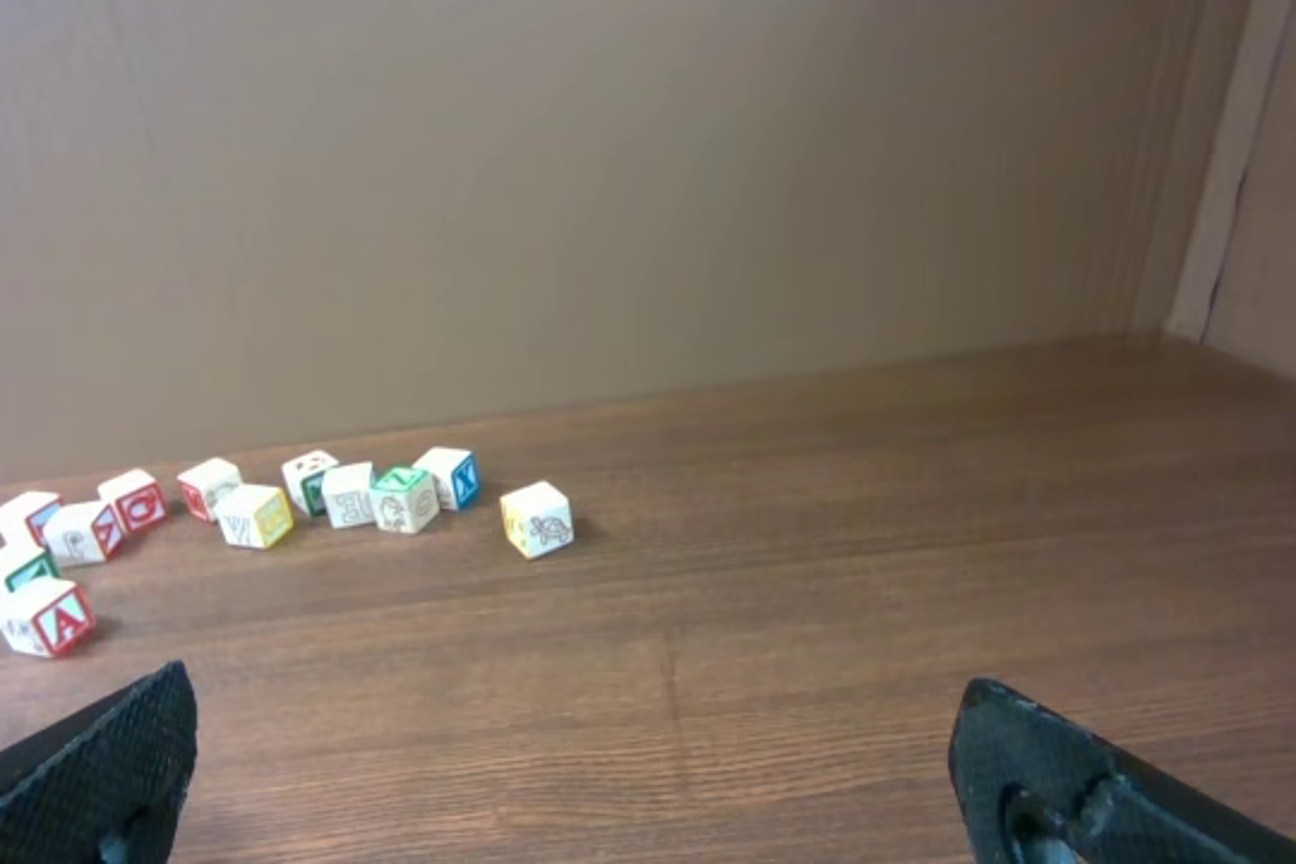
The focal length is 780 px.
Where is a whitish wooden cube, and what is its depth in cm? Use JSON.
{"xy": [538, 514], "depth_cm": 44.6}
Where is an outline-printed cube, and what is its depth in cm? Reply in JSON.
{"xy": [404, 500], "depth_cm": 48.2}
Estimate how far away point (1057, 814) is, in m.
0.075
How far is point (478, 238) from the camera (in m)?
0.580
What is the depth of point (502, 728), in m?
0.338
